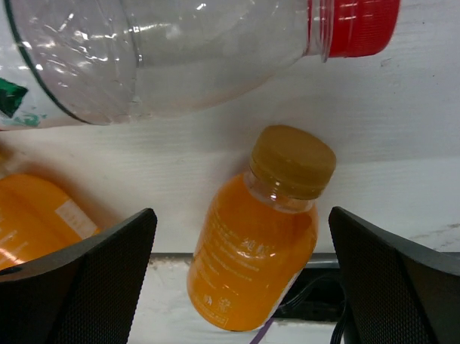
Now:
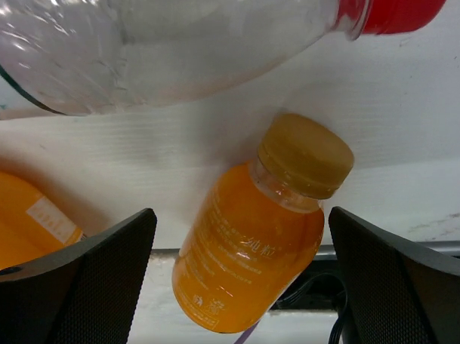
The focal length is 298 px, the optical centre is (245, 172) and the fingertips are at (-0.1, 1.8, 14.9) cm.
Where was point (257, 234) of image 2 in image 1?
[252, 235]
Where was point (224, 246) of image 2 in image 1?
[224, 248]
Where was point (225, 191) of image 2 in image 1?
[223, 198]
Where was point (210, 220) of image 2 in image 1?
[212, 225]
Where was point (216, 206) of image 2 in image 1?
[216, 212]
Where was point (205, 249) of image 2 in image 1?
[209, 251]
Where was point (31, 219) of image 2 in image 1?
[59, 218]
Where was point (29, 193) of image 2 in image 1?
[57, 195]
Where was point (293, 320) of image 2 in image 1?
[301, 331]
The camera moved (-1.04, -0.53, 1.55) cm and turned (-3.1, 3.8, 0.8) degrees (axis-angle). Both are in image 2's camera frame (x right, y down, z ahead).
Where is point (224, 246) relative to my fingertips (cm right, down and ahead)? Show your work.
Same point in image 1: (224, 248)
Lens distortion: small
With the camera's turn undone = (224, 248) rotated by (3.1, -3.8, -0.8) degrees = (205, 232)
Parallax in x = 205 − 224 = -19 px
Pixels from centre = 205 − 245 = -40 px
Depth = (focal length × move right − pixels from centre × move ahead) ÷ parallax = (298 × (-1.04) − (-40) × 1.55) ÷ (-19) = (-309.92 − (-62)) ÷ (-19) = -247.92 ÷ (-19) = 13.0 cm
Right of the camera = (x − centre x) × depth ÷ focal length = (224 − 245) × 13.0 ÷ 298 = -0.9 cm
Down from the camera = (y − centre y) × depth ÷ focal length = (246 − 172) × 13.0 ÷ 298 = 3.2 cm
Offset = (right, down, depth) − fingertips = (-0.9, 3.2, 13.0) − (-0.1, 1.8, 14.9) = (-0.8, 1.4, -1.9) cm
Would the fingertips close on that exact spot? yes
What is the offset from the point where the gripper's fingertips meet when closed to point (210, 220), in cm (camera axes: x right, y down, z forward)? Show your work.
Same point in image 1: (212, 225)
Lens distortion: small
With the camera's turn undone = (212, 225) rotated by (3.1, -3.8, -0.8) degrees = (193, 210)
Parallax in x = 193 − 210 = -17 px
Pixels from centre = 193 − 245 = -52 px
Depth = (focal length × move right − pixels from centre × move ahead) ÷ parallax = (298 × (-1.04) − (-52) × 1.55) ÷ (-17) = (-309.92 − (-80.6)) ÷ (-17) = -229.32 ÷ (-17) = 13.5 cm
Right of the camera = (x − centre x) × depth ÷ focal length = (210 − 245) × 13.5 ÷ 298 = -1.6 cm
Down from the camera = (y − centre y) × depth ÷ focal length = (220 − 172) × 13.5 ÷ 298 = 2.2 cm
Offset = (right, down, depth) − fingertips = (-1.6, 2.2, 13.5) − (-0.1, 1.8, 14.9) = (-1.5, 0.4, -1.4) cm
Would the fingertips close on that exact spot? yes
